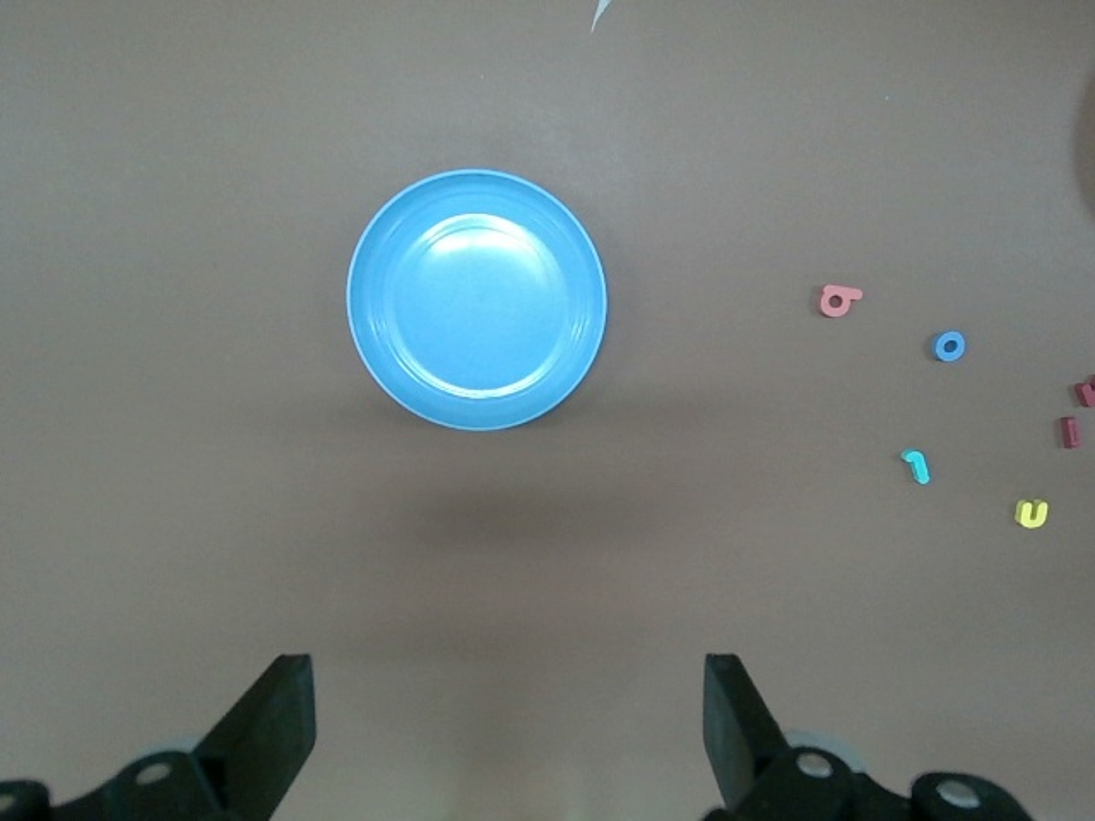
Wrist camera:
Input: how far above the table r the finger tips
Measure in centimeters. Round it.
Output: 39 centimetres
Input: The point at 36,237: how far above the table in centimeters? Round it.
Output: 0 centimetres
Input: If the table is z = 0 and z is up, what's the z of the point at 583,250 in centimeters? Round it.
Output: 2 centimetres
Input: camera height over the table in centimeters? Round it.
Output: 54 centimetres
